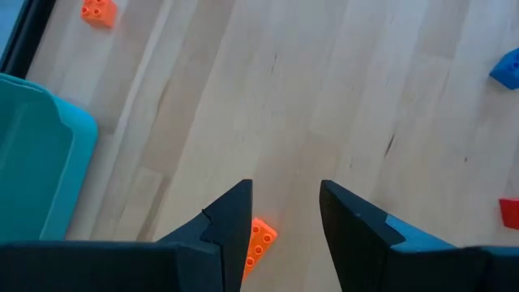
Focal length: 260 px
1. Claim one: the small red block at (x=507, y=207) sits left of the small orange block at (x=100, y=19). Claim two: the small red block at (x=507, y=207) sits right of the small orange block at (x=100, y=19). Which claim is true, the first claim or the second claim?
the second claim
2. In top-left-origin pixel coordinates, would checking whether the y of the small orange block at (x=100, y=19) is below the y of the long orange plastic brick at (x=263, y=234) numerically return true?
yes
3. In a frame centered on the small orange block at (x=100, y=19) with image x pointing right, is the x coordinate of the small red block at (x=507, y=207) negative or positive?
positive
